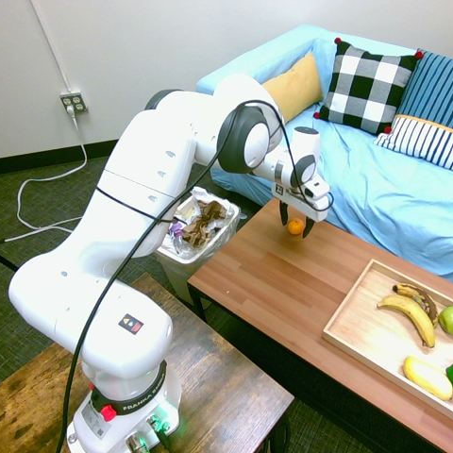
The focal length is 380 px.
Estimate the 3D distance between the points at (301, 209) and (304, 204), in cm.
2.3
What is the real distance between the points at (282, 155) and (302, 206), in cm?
21.4
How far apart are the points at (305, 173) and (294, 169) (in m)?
0.030
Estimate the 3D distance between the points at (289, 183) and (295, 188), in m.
0.024
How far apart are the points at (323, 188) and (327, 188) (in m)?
0.016
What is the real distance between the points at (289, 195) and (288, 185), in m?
0.181
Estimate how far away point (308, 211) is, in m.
1.120
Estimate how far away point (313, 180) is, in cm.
107.5
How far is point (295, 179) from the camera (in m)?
0.951
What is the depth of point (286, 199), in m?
1.169
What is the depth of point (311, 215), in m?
1.115
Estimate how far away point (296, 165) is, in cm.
94.3
